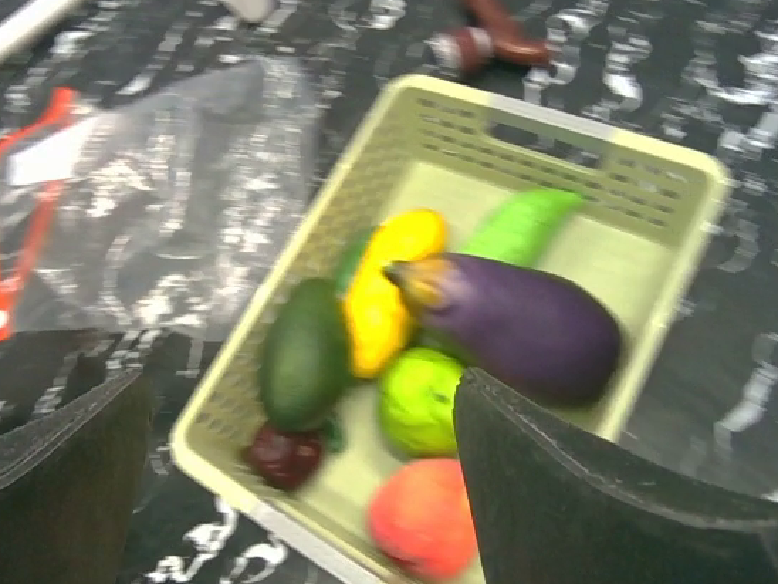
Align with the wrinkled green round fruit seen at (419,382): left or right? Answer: Right.
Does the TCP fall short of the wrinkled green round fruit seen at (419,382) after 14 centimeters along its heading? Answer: No.
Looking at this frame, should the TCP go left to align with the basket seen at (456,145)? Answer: No.
